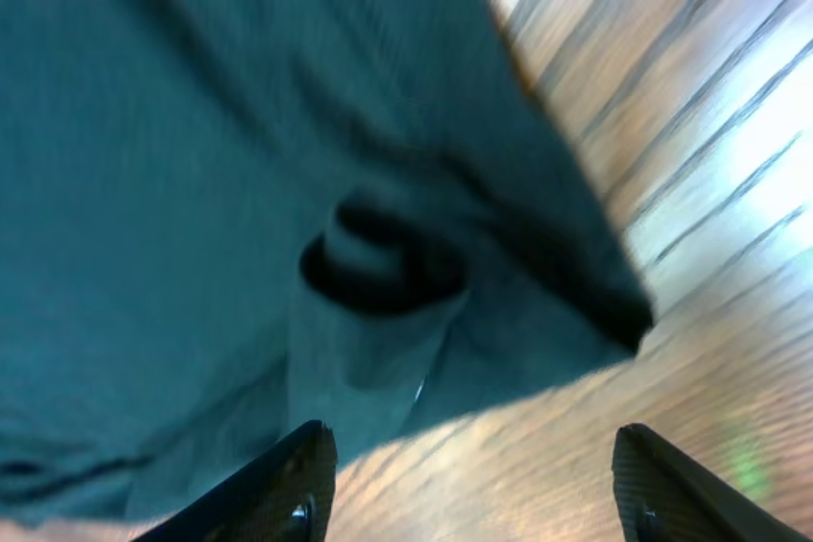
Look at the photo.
What's the distance from the claw tips to the grey garment at <217, 125>? Answer: Approximately 9.1 cm
